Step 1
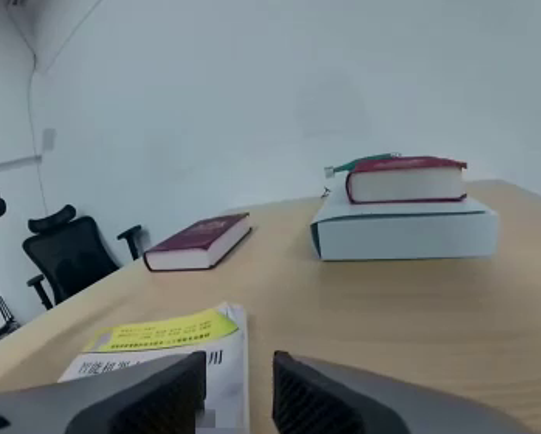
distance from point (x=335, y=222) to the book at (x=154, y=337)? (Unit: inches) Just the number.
10.1
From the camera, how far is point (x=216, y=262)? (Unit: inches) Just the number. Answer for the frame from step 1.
15.9
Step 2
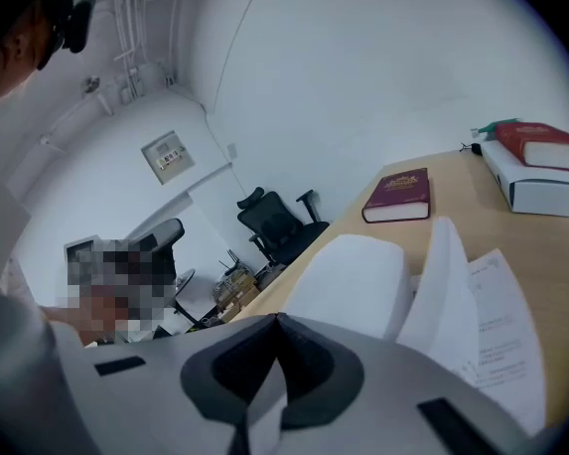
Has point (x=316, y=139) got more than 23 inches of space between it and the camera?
Yes.
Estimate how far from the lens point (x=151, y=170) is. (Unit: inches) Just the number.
49.7
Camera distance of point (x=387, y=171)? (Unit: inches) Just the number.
24.3
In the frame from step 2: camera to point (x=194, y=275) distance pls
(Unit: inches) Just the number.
61.5
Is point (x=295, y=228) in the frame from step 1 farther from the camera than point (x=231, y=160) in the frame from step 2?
No.
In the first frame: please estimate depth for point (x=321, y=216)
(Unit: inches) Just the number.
13.1
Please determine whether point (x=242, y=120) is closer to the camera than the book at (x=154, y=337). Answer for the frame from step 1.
No.
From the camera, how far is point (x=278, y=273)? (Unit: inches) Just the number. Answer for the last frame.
69.8
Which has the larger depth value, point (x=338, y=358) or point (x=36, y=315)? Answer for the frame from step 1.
point (x=36, y=315)
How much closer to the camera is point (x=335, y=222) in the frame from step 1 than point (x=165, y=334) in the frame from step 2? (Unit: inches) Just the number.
34.4
